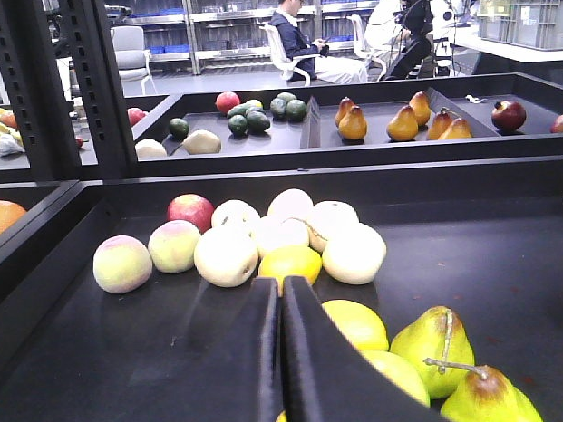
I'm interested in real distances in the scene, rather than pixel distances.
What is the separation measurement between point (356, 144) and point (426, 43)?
146.7 centimetres

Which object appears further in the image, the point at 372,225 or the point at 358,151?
the point at 358,151

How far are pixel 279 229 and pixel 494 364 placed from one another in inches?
11.88

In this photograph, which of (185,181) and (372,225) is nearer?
(372,225)

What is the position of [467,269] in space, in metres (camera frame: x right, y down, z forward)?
(0.253, 0.080, 0.621)

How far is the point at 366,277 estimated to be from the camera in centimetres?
57.8

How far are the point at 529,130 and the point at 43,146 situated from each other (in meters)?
1.12

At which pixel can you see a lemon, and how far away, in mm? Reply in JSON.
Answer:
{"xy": [289, 261], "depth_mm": 568}

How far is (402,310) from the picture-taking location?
1.811 ft

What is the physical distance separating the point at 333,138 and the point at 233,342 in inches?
45.35

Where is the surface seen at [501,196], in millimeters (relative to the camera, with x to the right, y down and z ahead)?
(395, -26, 815)

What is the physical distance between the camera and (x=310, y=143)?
1.06m

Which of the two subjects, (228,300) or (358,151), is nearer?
(228,300)

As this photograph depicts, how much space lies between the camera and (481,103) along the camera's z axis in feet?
4.69

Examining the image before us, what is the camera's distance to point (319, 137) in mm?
1207

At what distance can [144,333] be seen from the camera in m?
0.54

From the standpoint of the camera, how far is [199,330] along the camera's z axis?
0.54 metres

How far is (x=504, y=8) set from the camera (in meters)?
2.23
